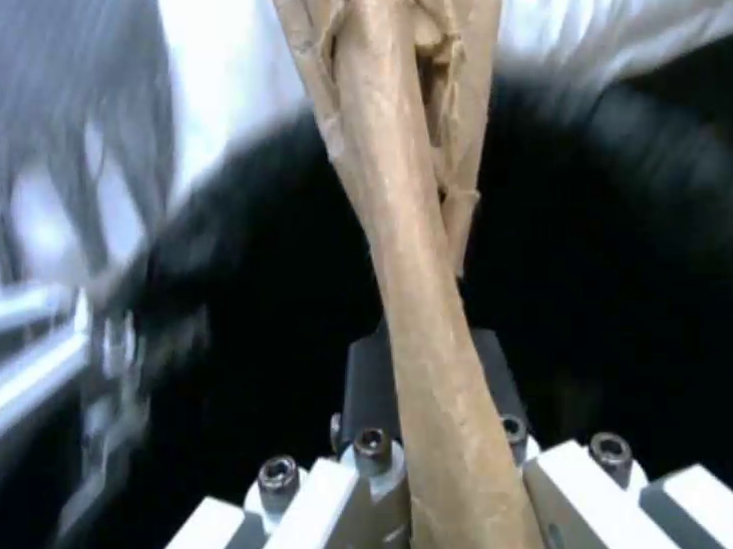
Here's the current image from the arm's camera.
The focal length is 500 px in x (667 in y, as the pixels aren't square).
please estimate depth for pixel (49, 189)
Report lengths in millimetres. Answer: 394 millimetres.
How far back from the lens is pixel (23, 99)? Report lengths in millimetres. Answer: 384 millimetres.
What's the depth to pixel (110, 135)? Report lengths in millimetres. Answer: 403 millimetres.
